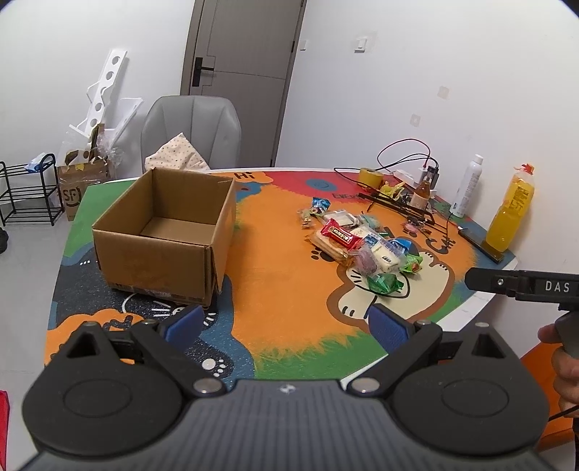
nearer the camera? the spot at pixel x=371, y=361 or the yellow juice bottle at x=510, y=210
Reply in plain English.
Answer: Closer: the spot at pixel x=371, y=361
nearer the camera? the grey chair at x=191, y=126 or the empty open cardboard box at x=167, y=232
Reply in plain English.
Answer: Closer: the empty open cardboard box
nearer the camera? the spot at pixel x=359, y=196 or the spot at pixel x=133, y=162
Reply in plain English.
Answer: Closer: the spot at pixel x=359, y=196
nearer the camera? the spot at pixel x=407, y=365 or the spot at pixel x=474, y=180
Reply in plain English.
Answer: Closer: the spot at pixel x=407, y=365
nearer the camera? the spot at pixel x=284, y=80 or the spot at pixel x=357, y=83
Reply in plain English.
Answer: Closer: the spot at pixel x=357, y=83
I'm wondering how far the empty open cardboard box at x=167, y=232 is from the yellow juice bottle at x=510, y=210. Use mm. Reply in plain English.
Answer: That's roughly 927 millimeters.
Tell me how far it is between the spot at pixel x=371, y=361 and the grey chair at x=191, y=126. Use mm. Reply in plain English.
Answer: Somewhere around 1249 millimeters.
